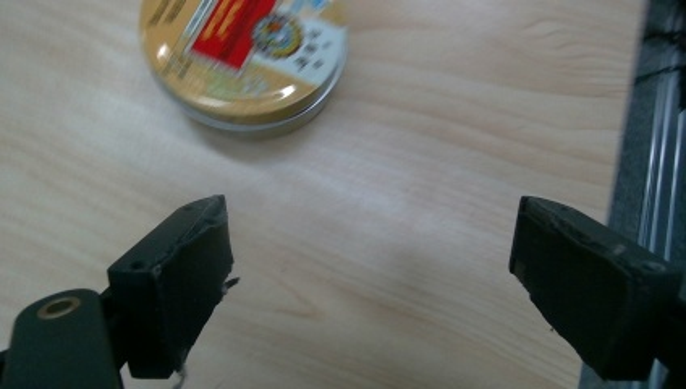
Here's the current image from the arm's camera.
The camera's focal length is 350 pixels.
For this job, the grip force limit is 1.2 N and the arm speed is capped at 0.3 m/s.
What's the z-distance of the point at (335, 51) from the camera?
4.8 in

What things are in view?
A round tin, a wooden-looking tabletop, two black gripper fingers and a dark strip with metal rails at the right.

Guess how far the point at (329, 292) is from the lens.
5.0 in

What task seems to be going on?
Possibly reaching for a tin

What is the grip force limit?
1.2 N

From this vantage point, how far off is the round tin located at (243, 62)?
4.6 in

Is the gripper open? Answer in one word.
Yes

